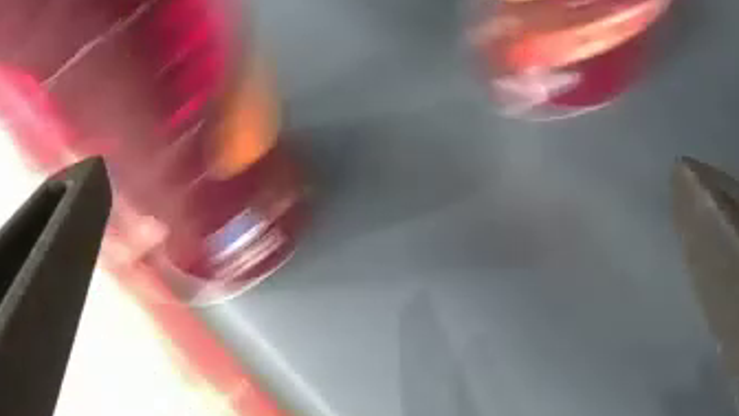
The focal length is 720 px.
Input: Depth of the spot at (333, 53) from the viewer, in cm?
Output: 30.5 centimeters from the camera.
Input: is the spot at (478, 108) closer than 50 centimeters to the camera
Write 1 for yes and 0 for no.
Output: 1
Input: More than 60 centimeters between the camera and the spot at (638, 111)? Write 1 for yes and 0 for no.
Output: 0
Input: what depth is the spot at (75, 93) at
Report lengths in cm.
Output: 14.2 centimeters.
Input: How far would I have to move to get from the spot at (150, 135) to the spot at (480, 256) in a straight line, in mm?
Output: Best guess: 133 millimeters.
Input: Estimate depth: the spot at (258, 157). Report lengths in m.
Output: Depth: 0.205 meters.
